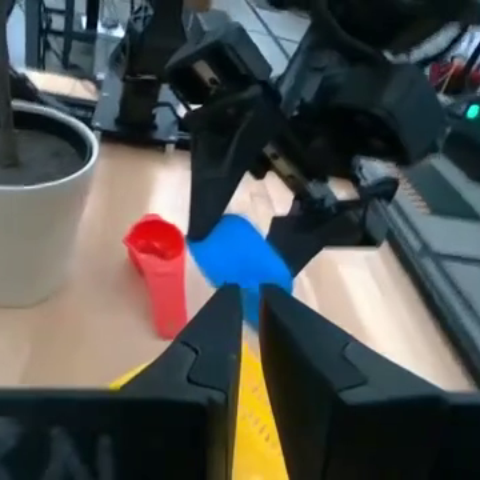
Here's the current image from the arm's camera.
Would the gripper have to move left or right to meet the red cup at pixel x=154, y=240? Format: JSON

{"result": "left"}

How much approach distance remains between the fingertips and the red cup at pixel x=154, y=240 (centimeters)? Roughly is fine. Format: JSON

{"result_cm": 33}

